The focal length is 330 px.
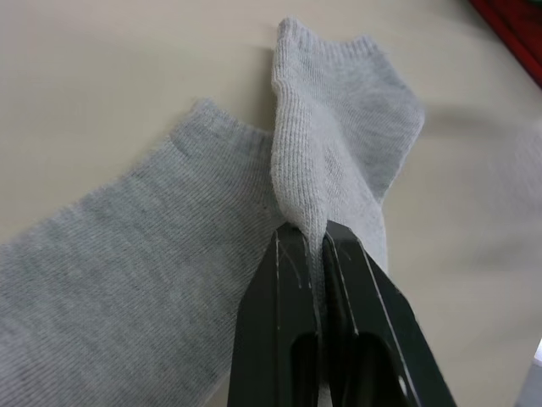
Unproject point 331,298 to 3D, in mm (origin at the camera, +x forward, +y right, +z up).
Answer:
(67, 12, -19)

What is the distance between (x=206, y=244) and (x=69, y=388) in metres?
0.044

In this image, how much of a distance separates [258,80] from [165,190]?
59 millimetres

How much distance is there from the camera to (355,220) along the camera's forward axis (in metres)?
0.110

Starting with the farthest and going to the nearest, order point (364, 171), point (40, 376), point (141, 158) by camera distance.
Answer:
point (364, 171) > point (141, 158) > point (40, 376)

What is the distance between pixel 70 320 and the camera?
78mm

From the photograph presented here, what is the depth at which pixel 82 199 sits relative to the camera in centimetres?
8.8

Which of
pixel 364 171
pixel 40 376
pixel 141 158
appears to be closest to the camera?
pixel 40 376

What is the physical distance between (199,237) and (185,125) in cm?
3.8

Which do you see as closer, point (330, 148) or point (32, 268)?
point (32, 268)

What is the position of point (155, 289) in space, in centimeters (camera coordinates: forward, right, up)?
(8.6, -3.0, -2.2)

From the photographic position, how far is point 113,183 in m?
0.093

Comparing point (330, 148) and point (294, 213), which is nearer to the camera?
point (294, 213)

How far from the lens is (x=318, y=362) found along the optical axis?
2.44 inches

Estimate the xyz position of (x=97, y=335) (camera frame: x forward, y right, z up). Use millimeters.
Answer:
(79, -42, -32)

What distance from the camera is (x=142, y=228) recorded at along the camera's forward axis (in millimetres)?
91

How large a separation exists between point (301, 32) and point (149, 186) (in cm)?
9.6

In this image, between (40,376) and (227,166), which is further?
(227,166)

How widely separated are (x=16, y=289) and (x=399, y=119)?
148 mm

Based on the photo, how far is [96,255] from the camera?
8.5 cm

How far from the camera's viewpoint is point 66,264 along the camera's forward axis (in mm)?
82

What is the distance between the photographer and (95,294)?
0.269 feet
